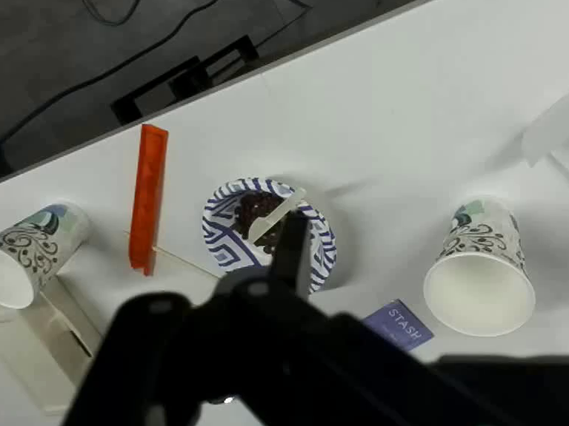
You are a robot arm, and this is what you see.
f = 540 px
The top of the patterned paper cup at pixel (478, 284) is 4.5 inches above the table.
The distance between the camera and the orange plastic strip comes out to 23.4 inches.
